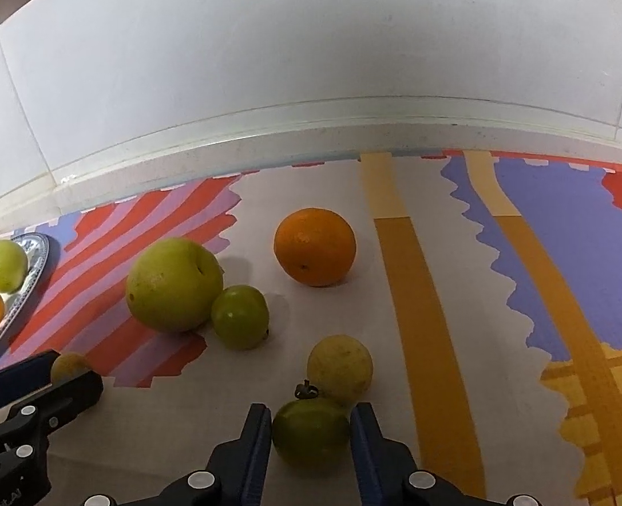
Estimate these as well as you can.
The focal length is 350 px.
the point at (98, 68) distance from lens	23.7 centimeters.
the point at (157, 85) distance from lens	25.5 centimeters.
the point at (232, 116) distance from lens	27.8 centimeters.
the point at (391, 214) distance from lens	23.6 centimeters.
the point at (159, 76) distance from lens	25.1 centimeters.
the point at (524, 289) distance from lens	17.2 centimeters.
